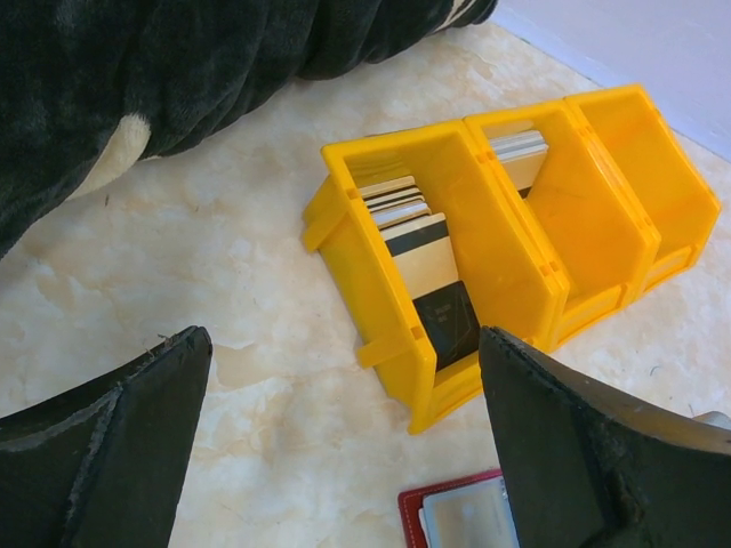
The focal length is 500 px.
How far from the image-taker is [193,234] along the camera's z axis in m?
0.321

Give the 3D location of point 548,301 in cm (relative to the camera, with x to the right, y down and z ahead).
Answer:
(11.9, 1.8, 32.8)

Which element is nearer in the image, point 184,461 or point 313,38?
point 184,461

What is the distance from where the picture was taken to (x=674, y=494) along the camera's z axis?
2.49 inches

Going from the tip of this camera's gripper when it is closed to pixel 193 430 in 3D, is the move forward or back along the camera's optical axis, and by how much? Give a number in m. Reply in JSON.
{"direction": "back", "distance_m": 0.018}

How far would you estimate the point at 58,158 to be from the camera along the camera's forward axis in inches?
8.15

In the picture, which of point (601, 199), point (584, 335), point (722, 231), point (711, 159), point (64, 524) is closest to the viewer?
point (64, 524)

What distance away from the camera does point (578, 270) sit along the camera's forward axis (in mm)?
440

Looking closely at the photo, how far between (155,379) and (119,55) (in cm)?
15.6

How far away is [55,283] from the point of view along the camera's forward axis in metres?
0.276

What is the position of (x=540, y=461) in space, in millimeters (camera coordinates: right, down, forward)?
(36, 39, 104)

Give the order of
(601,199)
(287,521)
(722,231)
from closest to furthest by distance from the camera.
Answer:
(287,521), (601,199), (722,231)

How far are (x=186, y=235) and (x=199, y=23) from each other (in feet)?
0.472

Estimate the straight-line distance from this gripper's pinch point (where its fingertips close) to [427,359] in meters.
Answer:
0.130

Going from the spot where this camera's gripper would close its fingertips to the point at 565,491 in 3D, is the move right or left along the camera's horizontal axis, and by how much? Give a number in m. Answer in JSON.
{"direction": "right", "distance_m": 0.044}

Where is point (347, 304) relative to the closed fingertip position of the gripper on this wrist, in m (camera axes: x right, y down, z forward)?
(-0.006, 0.002, 0.197)

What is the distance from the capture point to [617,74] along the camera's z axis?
0.617 m

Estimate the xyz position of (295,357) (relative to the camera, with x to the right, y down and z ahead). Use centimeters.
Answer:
(-4.6, 5.5, 32.0)

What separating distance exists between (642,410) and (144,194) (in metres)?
0.310

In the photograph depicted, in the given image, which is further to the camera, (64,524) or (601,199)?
(601,199)

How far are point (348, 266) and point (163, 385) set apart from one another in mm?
220

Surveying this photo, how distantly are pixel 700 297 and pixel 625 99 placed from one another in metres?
0.223

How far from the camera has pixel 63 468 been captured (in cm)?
7.0

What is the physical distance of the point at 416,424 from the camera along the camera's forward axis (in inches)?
11.84

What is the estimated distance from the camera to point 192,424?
13.3cm

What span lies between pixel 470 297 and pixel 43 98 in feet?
0.979

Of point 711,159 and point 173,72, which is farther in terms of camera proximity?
point 711,159
